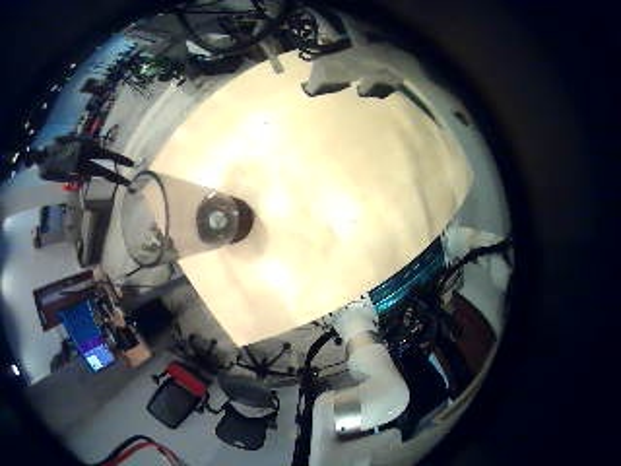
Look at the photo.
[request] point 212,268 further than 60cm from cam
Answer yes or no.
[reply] No.
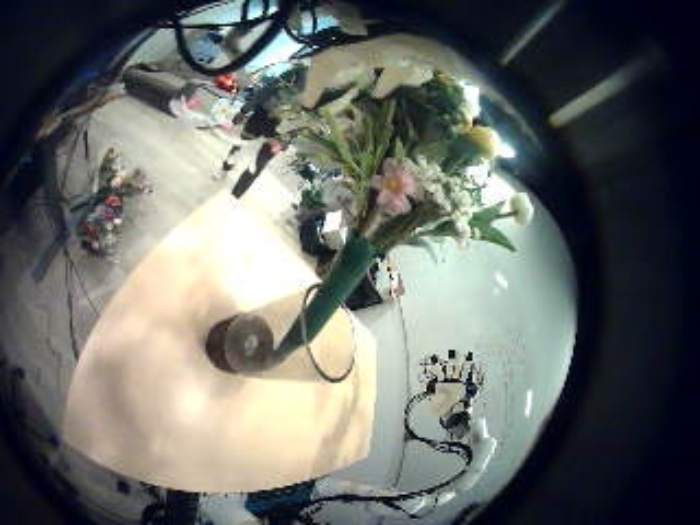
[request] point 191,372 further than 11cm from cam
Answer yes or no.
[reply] Yes.
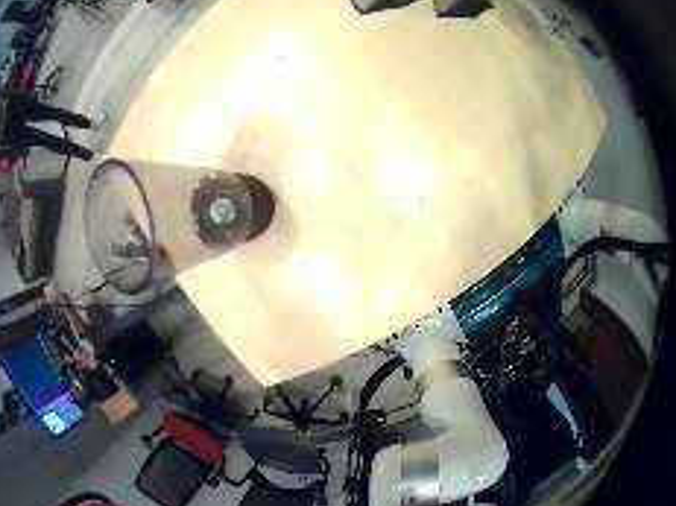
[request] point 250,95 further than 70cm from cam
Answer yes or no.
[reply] No.
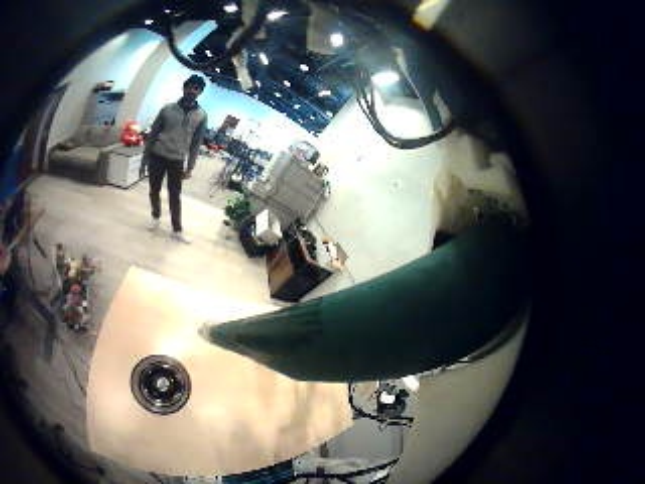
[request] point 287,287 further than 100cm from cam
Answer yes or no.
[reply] Yes.
